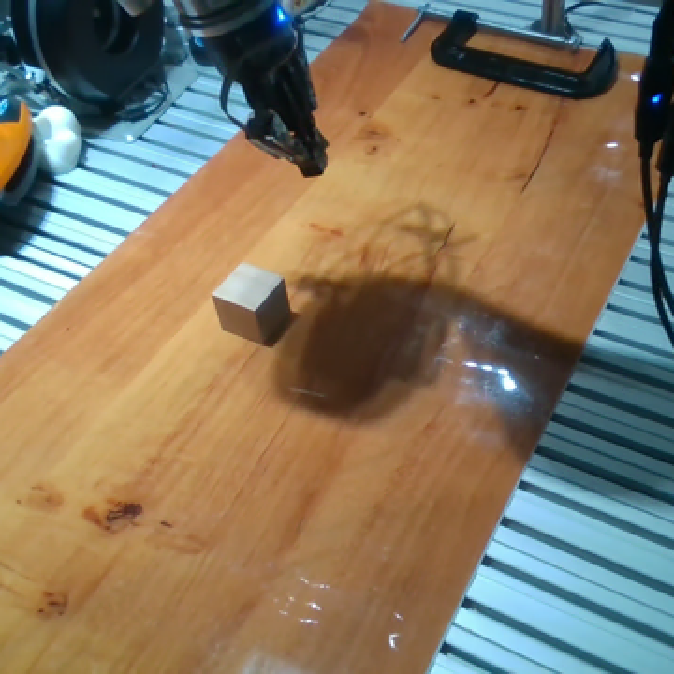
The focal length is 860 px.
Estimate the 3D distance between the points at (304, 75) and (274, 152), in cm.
8.7
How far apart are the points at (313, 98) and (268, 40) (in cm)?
11.3
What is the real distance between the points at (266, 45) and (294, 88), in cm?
7.2
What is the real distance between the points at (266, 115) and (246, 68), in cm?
5.4
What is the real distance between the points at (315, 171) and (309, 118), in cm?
5.0
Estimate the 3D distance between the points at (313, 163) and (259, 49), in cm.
13.9
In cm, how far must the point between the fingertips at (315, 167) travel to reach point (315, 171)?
1.8
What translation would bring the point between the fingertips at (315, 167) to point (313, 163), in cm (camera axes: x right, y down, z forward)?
0.1, 0.0, -2.0
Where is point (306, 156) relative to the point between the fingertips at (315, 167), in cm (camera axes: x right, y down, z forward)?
-0.5, -0.4, -3.3
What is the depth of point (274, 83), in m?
0.768
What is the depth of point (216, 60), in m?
0.736
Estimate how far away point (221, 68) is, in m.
0.741
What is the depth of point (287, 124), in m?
0.795
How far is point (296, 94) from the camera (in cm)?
80.0
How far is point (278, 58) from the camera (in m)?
0.737
